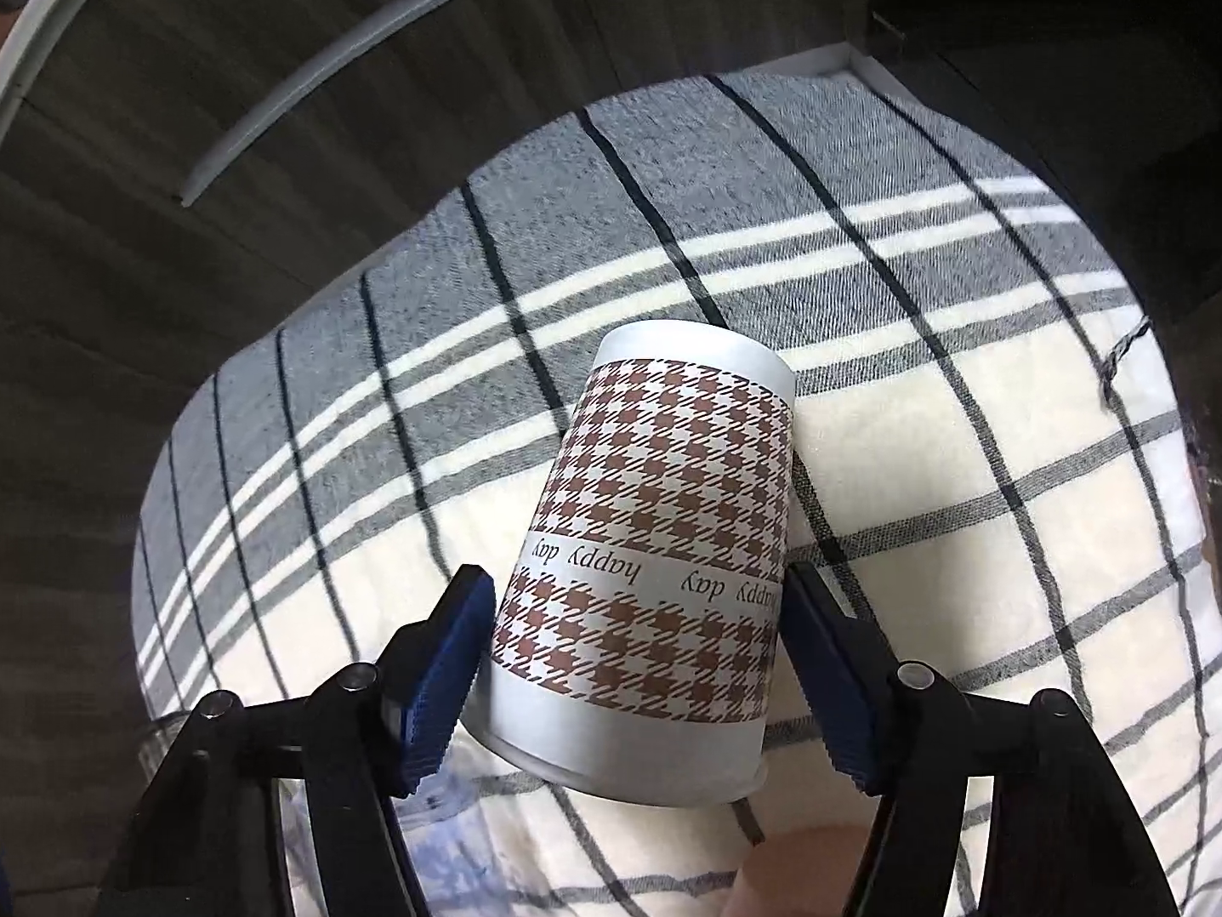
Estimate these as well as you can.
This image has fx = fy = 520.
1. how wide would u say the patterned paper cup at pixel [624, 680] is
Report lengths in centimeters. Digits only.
5
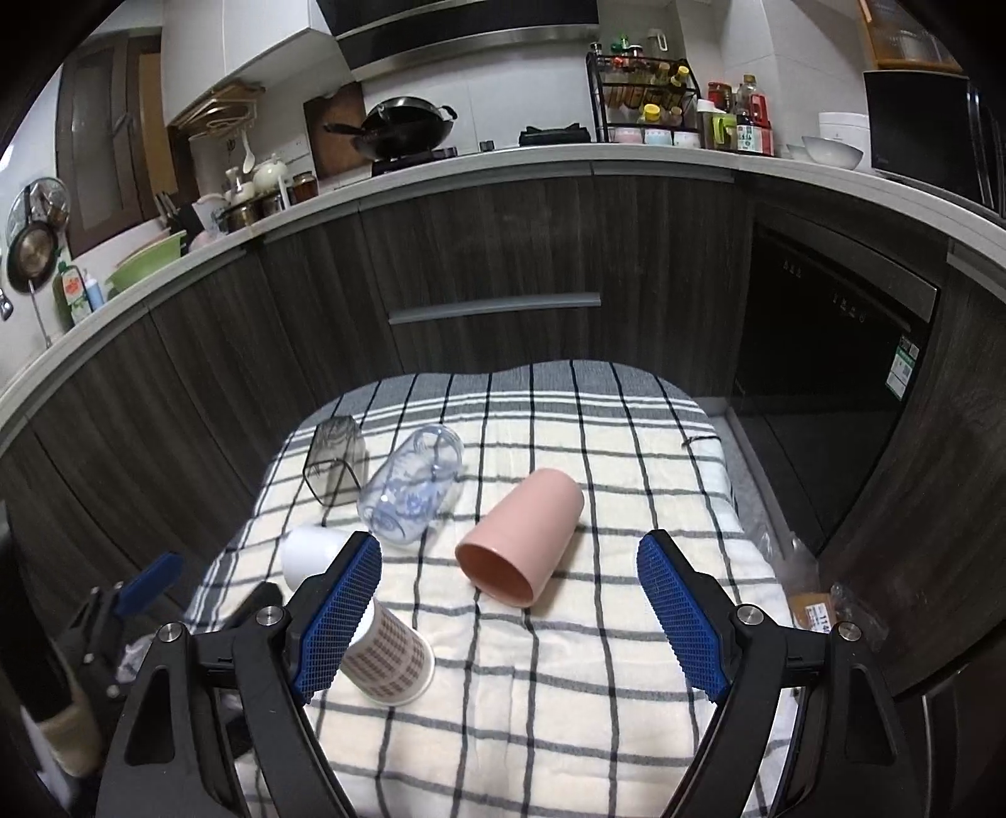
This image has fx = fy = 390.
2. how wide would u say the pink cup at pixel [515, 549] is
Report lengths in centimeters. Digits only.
7
